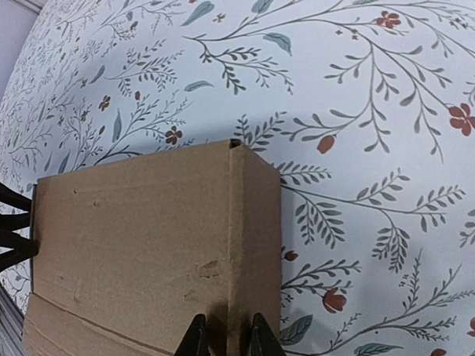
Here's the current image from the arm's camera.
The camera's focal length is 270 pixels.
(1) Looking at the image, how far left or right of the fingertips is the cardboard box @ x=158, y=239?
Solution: Compared with the fingertips, the cardboard box sits off to the side by 29 millimeters to the left.
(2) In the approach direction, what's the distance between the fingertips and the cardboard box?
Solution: The cardboard box lies ahead of the gripper tips, along the gripper axis, by 28 millimeters.
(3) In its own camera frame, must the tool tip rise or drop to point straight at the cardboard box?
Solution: Pointing the TCP at the cardboard box means moving it in the image up.
